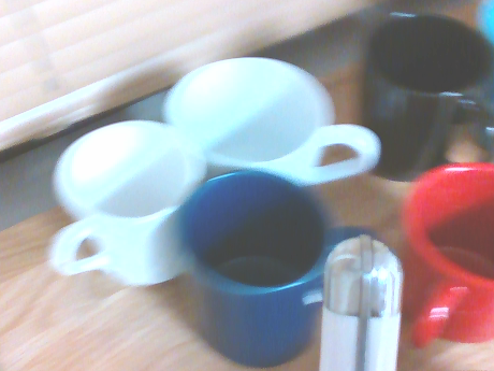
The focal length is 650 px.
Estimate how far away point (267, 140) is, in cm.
46.7
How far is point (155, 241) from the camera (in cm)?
38.9
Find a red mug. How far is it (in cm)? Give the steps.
Position in the image: (474, 216)
Edges: (474, 163), (474, 341)
Size in the image = 341 - 163 = 178 px
Real size ≈ 10.6 cm
Depth = focal length × real size / size in the image = 650 × 10.6 / 178 = 38.7 cm
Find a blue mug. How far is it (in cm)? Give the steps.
Position in the image: (261, 238)
Edges: (208, 341), (296, 185)
Size in the image = √((296 - 208)² + (341 - 185)²) = 179 px
Real size ≈ 11.1 cm
Depth = focal length × real size / size in the image = 650 × 11.1 / 179 = 40.3 cm
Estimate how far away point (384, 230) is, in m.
0.47
